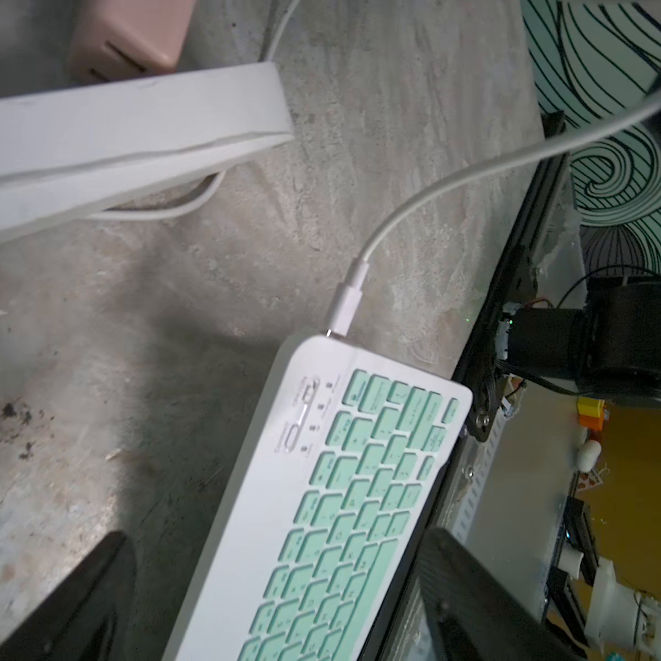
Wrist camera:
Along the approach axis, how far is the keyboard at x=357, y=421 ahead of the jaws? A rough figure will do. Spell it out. five centimetres
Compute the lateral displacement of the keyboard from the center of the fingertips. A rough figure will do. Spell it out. right by three centimetres
